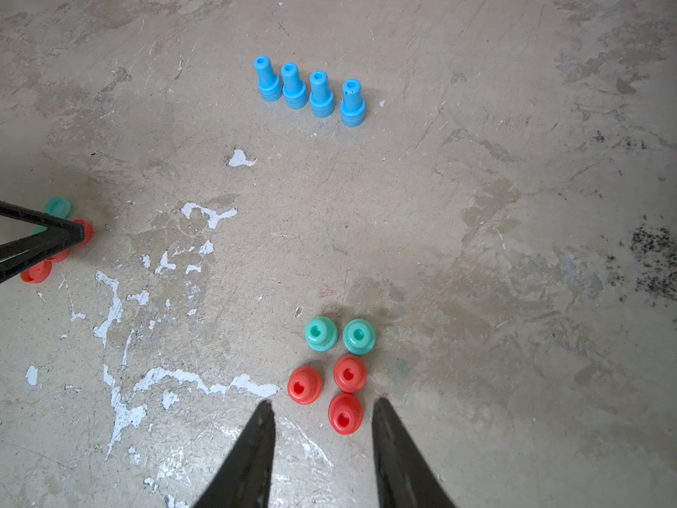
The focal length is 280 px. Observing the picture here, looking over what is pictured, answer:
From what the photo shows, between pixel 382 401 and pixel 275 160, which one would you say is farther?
pixel 275 160

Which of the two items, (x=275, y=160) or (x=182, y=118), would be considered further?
(x=182, y=118)

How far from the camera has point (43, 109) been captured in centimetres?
35.0

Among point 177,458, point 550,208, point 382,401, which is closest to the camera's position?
point 382,401

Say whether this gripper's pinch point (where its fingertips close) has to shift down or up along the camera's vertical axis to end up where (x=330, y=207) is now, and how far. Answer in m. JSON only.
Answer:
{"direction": "up", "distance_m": 0.093}

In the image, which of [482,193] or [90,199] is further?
[90,199]

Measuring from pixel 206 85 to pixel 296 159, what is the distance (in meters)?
0.159

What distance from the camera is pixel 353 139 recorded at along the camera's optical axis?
30.2 centimetres

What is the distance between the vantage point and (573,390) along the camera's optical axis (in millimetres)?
221

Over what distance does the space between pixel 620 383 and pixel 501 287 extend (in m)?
0.097

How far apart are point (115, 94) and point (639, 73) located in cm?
58.7

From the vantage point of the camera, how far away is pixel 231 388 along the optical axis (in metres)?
0.235

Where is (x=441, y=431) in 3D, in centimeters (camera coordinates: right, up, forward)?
(7.5, -12.3, 21.8)

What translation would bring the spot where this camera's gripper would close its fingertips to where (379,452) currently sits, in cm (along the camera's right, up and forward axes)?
(1.7, -0.5, -0.8)

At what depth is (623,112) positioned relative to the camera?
28.9 centimetres

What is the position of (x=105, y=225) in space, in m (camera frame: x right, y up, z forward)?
(-0.250, 0.028, 0.290)

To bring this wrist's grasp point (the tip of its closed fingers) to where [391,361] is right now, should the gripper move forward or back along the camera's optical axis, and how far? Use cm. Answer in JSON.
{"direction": "forward", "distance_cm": 13.9}

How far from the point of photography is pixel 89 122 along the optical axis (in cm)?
33.7

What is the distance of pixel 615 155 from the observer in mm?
276

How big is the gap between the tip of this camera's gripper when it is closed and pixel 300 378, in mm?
112

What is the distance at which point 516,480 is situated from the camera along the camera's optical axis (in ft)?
0.679

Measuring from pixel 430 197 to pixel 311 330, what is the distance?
161 millimetres

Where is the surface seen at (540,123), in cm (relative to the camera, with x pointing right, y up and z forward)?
(19.6, 11.9, 29.2)

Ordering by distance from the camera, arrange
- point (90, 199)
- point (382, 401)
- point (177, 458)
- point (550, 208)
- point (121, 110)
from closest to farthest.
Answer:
1. point (382, 401)
2. point (177, 458)
3. point (550, 208)
4. point (90, 199)
5. point (121, 110)

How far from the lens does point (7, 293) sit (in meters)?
0.275

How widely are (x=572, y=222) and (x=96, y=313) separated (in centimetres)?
44.3

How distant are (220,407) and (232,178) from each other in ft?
0.670
